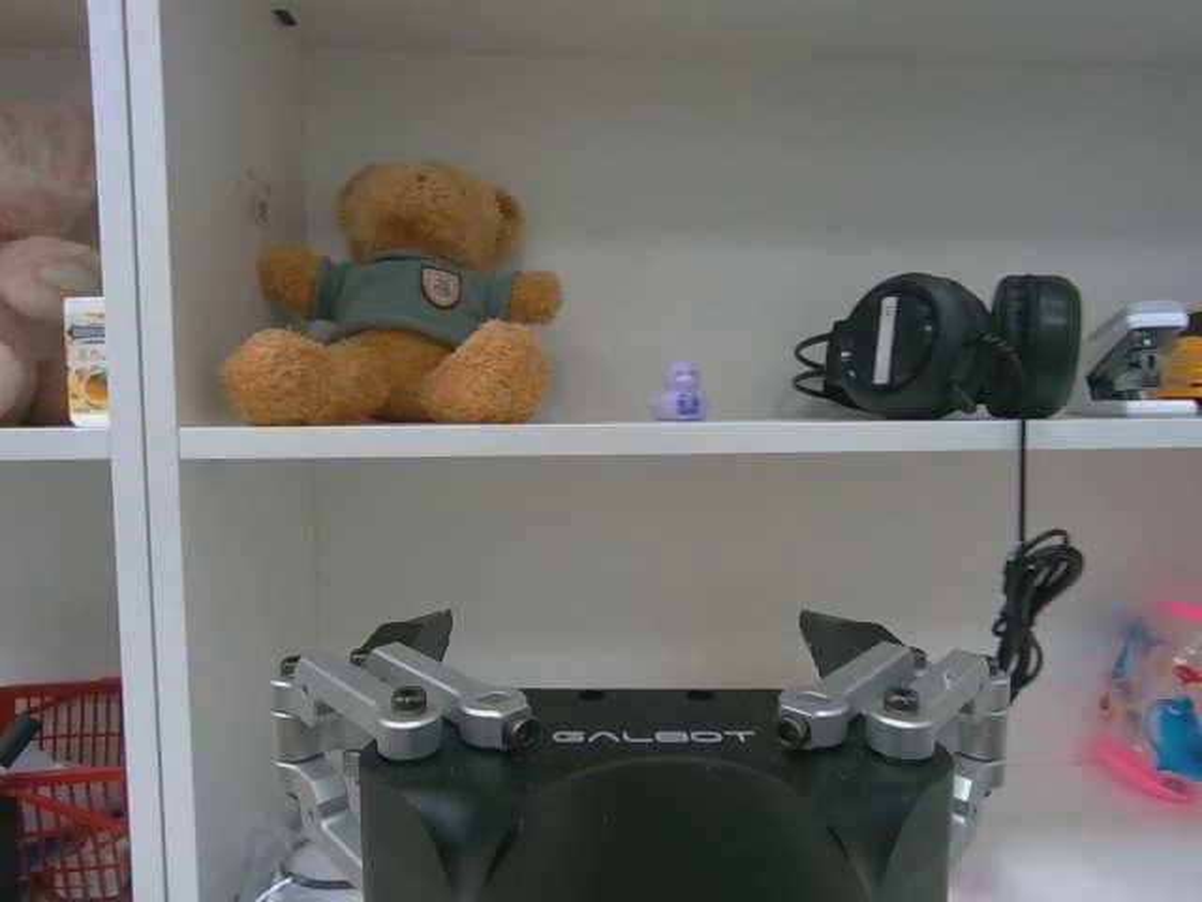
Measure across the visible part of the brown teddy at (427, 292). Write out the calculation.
True size ≈ 22.2 cm
Endpoints: (264, 294), (559, 291)
Apparent size = √((559 − 264)² + (294 − 291)²) = 295 px
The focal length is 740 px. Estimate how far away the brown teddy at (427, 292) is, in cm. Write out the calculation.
Depth = focal length × true size / apparent size = 740 × 22.2 / 295 = 55.7 cm
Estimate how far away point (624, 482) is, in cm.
68.0
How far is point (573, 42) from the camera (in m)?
0.62
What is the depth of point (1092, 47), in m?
0.64
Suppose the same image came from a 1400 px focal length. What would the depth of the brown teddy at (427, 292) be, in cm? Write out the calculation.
Depth = focal length × true size / apparent size = 1400 × 22.2 / 295 = 105.4 cm
